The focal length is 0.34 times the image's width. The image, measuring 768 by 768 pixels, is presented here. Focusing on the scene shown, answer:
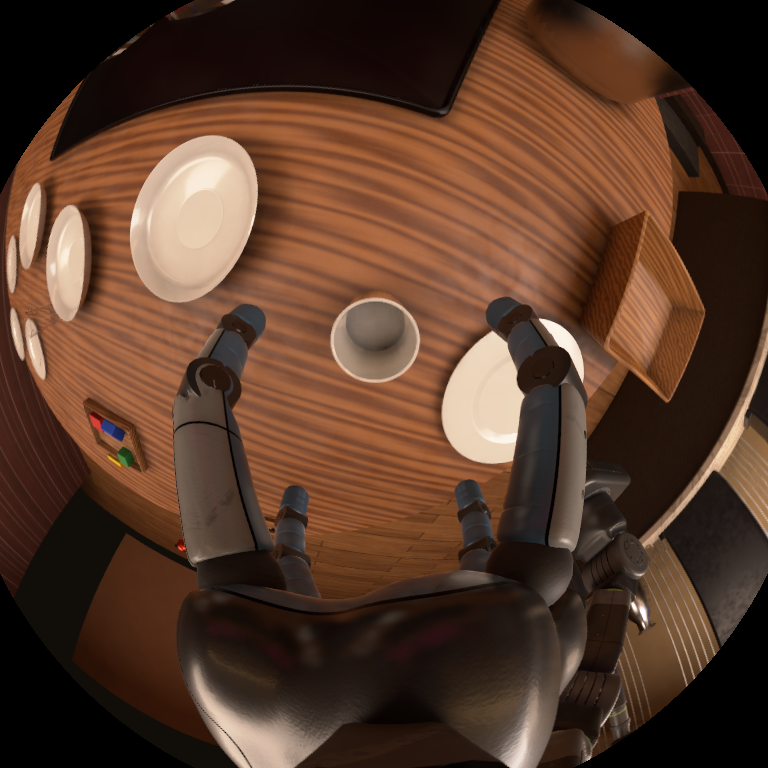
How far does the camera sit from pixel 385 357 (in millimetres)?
301

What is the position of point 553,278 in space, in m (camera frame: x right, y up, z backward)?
(0.237, 0.148, -0.286)

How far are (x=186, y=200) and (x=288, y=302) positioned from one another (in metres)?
0.224

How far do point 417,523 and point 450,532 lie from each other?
35.8cm

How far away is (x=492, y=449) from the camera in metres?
0.402

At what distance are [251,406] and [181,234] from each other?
0.927ft

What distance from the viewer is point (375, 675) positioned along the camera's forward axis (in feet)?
0.047

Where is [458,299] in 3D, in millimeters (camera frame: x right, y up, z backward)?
(93, 106, -303)

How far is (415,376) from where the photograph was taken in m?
0.350

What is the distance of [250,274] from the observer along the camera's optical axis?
10.94 inches

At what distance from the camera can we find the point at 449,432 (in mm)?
379

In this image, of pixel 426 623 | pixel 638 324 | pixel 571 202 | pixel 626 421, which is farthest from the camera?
pixel 626 421

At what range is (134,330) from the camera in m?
0.293

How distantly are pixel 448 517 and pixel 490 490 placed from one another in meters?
0.390

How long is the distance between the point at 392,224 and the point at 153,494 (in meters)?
0.899

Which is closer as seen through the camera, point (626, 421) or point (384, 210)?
point (384, 210)

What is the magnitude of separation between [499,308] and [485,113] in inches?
13.29

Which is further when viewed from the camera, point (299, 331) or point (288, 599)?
point (299, 331)

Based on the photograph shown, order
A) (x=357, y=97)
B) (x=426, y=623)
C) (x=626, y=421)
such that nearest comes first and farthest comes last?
(x=426, y=623)
(x=357, y=97)
(x=626, y=421)

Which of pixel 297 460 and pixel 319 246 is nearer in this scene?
pixel 319 246

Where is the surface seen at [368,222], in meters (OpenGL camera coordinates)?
(-0.018, 0.187, -0.258)

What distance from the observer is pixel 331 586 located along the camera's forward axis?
96.89 inches

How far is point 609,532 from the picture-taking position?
0.310 meters
